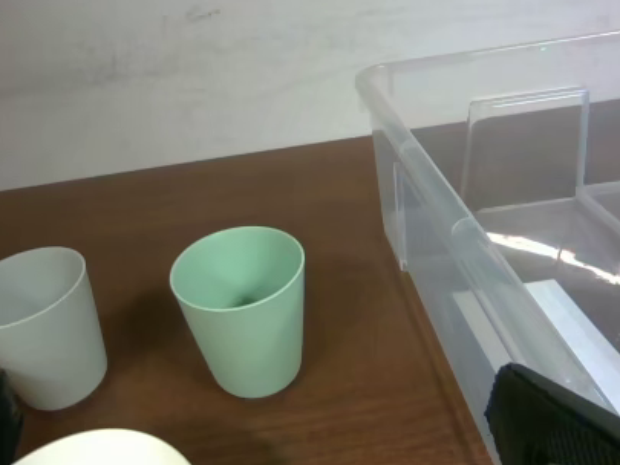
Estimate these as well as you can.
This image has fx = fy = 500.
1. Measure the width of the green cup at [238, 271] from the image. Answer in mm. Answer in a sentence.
The true width of the green cup at [238, 271] is 65 mm.
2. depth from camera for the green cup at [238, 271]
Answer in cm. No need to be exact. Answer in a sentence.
The green cup at [238, 271] has a depth from the camera of 33 cm.
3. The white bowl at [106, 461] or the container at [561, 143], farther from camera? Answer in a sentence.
For the white bowl at [106, 461] versus the container at [561, 143], the deeper object is the container.
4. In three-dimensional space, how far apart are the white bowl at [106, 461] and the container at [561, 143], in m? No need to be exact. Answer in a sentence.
The direct distance between the white bowl at [106, 461] and the container at [561, 143] works out to 0.41 m.
